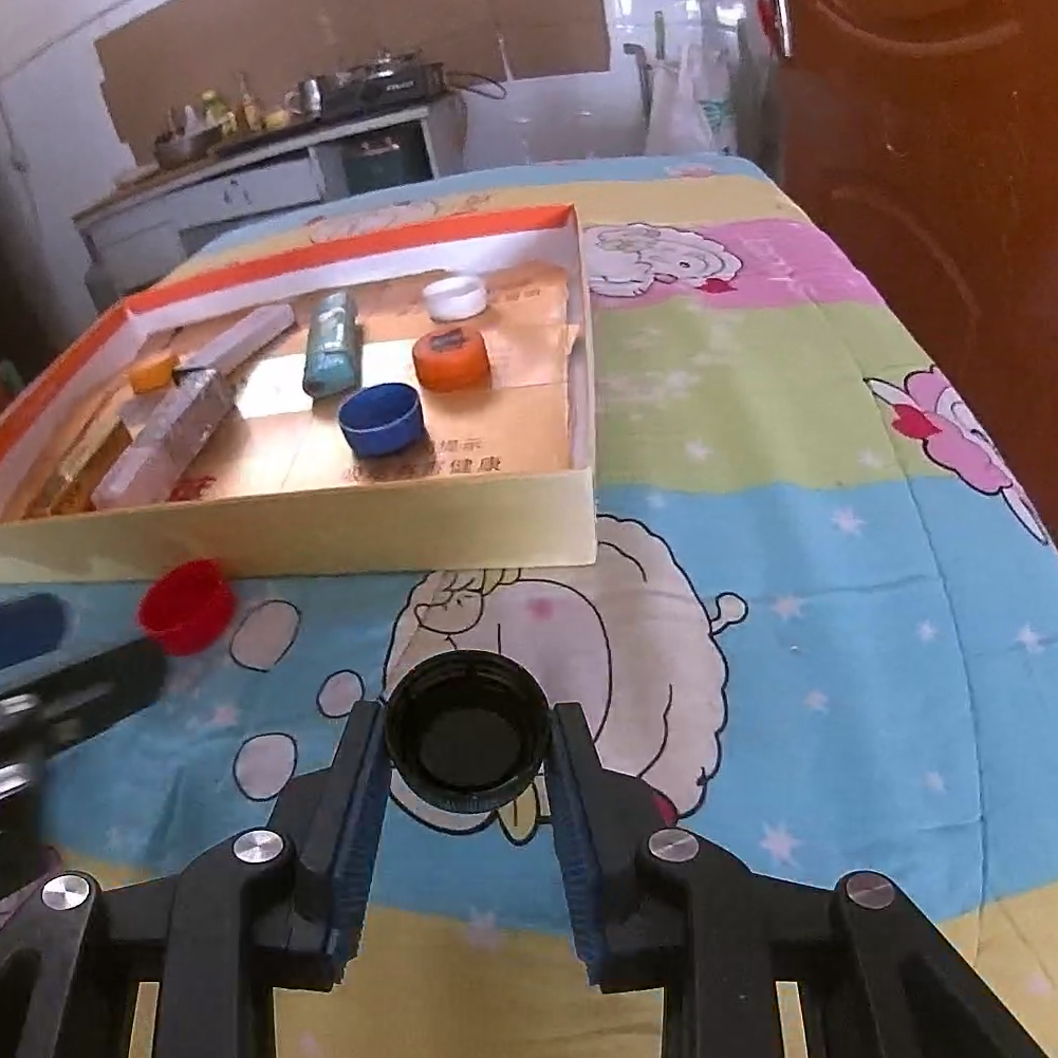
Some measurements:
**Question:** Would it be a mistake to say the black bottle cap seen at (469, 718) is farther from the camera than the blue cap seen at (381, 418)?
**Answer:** yes

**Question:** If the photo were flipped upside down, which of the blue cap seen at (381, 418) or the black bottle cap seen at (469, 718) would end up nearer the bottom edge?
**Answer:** the blue cap

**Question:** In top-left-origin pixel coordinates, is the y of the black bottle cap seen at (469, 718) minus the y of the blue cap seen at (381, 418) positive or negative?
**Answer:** positive

